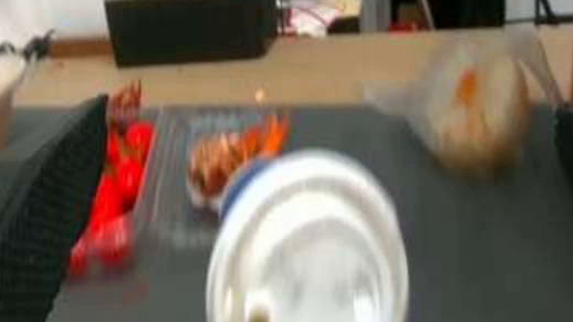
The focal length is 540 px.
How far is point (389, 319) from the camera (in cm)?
22.8
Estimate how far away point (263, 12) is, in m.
0.743
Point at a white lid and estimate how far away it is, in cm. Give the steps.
Location: (305, 291)
Edges: (206, 291), (407, 291)
Apparent size = 407 - 206 = 201 px
Real size ≈ 8.7 cm
Distance from the camera = focal length × real size / apparent size = 540 × 8.7 / 201 = 23.4 cm
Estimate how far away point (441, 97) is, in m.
0.418
